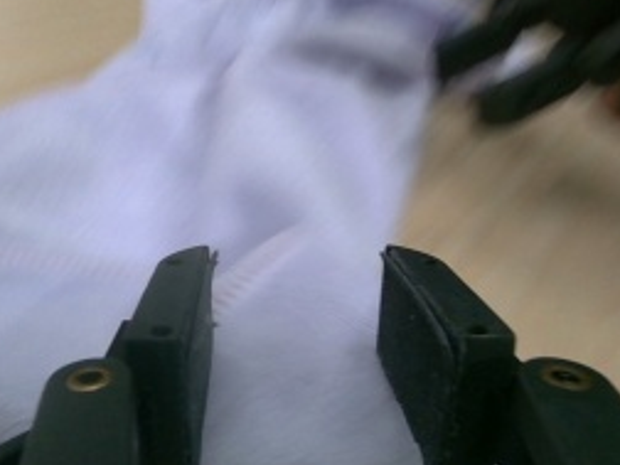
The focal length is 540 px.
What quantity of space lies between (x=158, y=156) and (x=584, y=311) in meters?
0.21

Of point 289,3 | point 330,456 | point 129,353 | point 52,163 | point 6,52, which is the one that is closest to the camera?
point 129,353

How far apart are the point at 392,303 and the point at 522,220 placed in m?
0.22

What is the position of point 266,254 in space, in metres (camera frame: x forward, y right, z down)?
(0.183, -0.015, 0.008)

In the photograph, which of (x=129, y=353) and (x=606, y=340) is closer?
(x=129, y=353)

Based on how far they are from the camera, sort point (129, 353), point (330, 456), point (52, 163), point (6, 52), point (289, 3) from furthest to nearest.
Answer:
point (289, 3) > point (6, 52) > point (52, 163) > point (330, 456) > point (129, 353)

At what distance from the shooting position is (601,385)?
0.07 m

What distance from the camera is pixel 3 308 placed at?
0.421 feet

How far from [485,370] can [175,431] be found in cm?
4.4

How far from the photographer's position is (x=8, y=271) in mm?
143

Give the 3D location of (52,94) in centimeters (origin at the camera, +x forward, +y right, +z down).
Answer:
(21.3, -10.7, -5.7)

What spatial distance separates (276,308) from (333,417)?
0.131 feet

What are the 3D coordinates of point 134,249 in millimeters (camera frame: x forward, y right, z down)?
(173, -59, 6)

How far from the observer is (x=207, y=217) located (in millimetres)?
192

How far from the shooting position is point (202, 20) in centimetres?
28.6

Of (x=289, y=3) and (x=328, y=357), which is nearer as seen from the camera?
(x=328, y=357)

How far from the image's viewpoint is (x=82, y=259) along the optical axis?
0.529 feet

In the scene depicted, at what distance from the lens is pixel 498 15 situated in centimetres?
25.8

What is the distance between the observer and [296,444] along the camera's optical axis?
12.7 cm

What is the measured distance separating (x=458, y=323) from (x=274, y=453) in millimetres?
65

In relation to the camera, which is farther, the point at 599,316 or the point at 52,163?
the point at 599,316

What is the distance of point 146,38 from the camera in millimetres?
267

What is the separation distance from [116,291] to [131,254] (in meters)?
0.02
